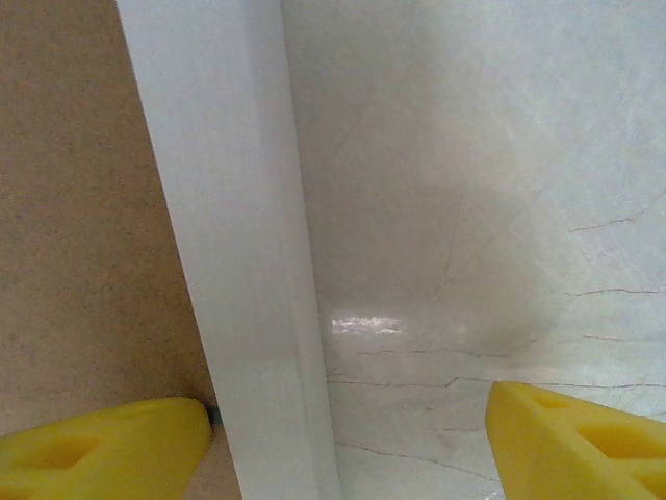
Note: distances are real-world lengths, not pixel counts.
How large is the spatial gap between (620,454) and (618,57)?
71 mm

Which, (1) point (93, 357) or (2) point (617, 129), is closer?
(2) point (617, 129)

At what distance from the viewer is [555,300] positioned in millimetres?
93

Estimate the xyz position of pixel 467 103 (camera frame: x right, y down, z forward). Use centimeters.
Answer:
(2.7, -2.9, 7.9)

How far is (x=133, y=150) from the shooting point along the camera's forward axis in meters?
0.09

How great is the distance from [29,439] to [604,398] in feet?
0.41

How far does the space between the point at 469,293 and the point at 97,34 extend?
0.310 feet

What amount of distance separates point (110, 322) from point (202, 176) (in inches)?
2.13

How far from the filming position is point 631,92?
2.98 inches

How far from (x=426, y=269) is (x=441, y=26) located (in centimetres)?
4.9

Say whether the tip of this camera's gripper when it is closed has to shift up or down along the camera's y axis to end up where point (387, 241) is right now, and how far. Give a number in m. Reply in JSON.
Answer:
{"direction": "up", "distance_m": 0.037}

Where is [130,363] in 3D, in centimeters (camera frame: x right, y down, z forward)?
(-4.9, 2.8, 10.1)

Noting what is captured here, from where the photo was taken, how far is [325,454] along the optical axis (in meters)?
0.10

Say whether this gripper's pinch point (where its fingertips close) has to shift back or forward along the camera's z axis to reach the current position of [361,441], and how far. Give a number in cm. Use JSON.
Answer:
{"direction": "forward", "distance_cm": 2.1}

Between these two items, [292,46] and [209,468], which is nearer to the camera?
[292,46]

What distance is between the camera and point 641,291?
3.57 inches

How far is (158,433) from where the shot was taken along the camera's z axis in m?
0.08

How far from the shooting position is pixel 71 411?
0.11m

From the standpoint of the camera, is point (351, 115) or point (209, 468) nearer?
point (351, 115)

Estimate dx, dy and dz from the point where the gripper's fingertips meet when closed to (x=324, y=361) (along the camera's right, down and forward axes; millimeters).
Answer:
(-3, -7, 11)

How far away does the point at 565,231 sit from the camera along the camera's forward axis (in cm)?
8.7

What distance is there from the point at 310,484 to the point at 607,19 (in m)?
0.11

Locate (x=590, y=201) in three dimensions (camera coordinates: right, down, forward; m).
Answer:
(0.054, -0.010, 0.084)

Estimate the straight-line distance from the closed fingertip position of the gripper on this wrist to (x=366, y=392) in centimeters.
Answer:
1.7

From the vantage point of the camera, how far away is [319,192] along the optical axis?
0.09 m
